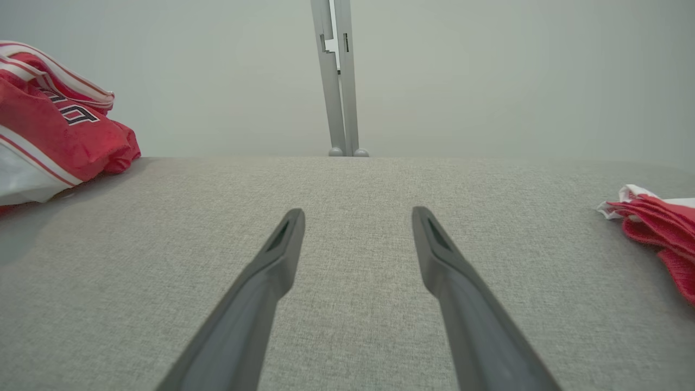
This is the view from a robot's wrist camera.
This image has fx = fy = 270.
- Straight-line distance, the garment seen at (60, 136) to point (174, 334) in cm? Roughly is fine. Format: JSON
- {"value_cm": 32}
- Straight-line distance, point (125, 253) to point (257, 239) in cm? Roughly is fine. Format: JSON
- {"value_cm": 13}
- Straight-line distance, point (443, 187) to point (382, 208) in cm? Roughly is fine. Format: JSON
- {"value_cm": 8}
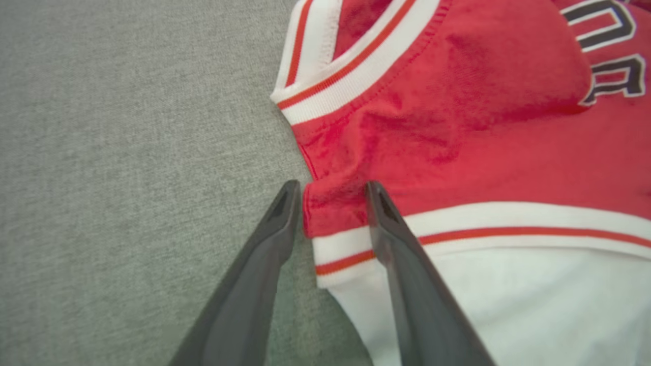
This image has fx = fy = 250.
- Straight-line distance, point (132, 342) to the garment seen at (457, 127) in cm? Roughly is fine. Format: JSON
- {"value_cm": 15}
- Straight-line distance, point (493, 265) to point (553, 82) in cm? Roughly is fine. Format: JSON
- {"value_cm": 8}
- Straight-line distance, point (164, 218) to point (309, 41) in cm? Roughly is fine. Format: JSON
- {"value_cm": 9}
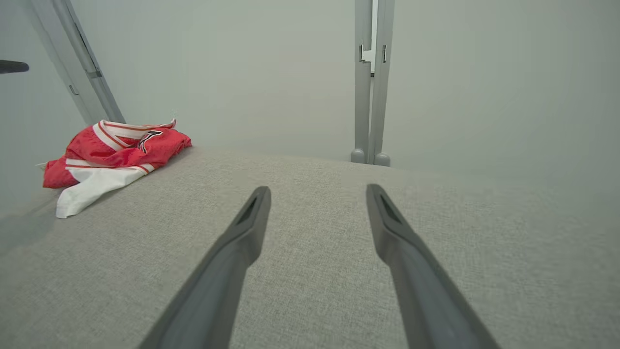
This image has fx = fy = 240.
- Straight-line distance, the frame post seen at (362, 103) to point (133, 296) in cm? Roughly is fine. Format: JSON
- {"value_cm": 58}
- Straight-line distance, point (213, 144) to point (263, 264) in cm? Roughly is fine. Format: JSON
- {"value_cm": 76}
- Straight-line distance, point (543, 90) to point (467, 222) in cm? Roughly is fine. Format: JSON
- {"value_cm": 44}
